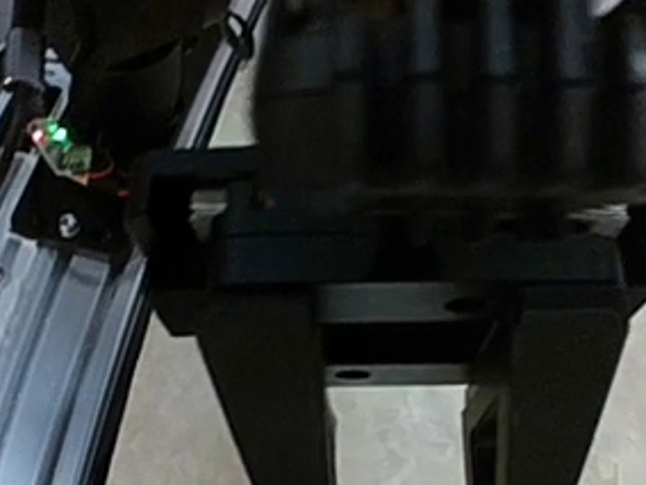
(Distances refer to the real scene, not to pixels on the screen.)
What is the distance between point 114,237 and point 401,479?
0.631 ft

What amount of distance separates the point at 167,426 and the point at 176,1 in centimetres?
19.8

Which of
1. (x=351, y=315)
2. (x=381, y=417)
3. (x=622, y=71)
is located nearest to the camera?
(x=622, y=71)

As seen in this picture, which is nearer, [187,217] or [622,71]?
[622,71]

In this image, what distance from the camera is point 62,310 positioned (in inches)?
15.19

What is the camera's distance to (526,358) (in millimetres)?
120

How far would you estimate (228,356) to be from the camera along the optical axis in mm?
123

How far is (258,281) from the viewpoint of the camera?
12.2cm

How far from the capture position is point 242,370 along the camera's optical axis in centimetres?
12.2

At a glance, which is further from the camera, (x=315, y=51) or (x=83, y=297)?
(x=83, y=297)

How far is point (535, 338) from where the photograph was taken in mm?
120

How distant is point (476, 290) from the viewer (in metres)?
0.125

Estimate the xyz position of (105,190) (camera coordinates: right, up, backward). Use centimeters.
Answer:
(-11.6, 3.0, -40.7)

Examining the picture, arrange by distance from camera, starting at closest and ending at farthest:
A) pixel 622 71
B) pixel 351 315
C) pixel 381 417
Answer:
1. pixel 622 71
2. pixel 351 315
3. pixel 381 417

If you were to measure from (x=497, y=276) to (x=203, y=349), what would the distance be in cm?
4.8

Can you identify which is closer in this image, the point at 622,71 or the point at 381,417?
the point at 622,71

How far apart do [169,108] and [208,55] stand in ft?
0.249

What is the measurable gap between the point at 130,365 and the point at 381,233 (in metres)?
0.282

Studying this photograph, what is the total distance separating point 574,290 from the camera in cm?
12.1

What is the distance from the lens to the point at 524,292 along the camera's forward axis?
0.121 meters

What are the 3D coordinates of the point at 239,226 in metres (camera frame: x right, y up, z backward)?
(-0.014, 0.003, -0.128)

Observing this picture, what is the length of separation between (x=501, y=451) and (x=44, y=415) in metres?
0.290

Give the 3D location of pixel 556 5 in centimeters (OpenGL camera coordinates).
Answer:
(1.6, 1.8, -5.4)
